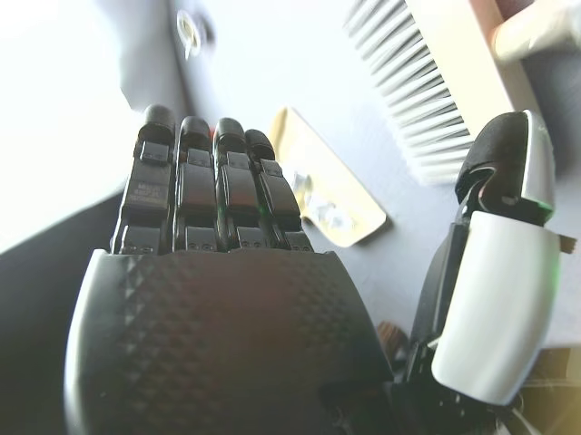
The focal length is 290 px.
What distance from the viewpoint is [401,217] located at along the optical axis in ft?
1.076

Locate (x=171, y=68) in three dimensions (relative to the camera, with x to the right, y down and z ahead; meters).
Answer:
(-0.215, -0.278, 0.496)

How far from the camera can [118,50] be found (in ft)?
1.383

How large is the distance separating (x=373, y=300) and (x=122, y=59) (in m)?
0.556

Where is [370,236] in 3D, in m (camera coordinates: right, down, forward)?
(0.105, 0.015, 0.392)

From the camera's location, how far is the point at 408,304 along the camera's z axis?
0.414 m

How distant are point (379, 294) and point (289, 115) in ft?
0.989

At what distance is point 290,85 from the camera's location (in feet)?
1.134

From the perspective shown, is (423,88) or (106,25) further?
(106,25)

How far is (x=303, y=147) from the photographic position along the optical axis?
0.386 meters

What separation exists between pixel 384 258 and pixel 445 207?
135 mm

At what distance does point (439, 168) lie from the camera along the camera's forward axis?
0.833 ft

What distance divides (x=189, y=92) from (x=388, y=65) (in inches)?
17.31

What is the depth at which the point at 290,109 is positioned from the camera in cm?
37.0

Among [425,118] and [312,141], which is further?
[312,141]

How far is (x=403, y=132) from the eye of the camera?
265mm

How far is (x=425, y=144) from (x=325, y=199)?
0.176 m

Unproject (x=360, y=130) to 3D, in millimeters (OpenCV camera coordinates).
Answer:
(71, -101, 303)

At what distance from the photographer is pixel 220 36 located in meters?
0.394

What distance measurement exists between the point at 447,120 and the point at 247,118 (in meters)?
0.318

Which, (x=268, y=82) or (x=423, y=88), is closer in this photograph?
(x=423, y=88)
